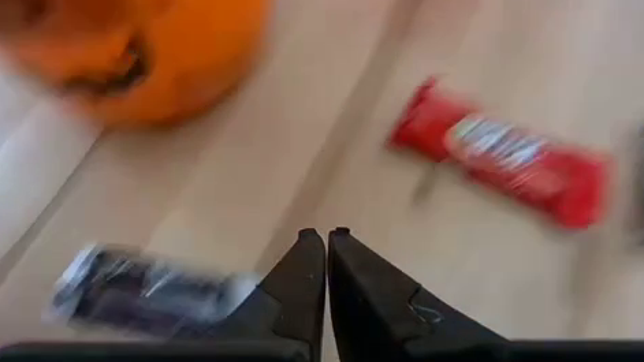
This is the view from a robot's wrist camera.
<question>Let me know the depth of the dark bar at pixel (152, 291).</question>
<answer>16.7 centimeters.</answer>
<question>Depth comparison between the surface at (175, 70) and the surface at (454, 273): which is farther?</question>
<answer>The surface at (454, 273).</answer>
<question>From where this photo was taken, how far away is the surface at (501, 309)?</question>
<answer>17.4 centimeters.</answer>
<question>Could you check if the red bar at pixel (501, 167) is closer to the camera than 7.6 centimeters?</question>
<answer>No.</answer>
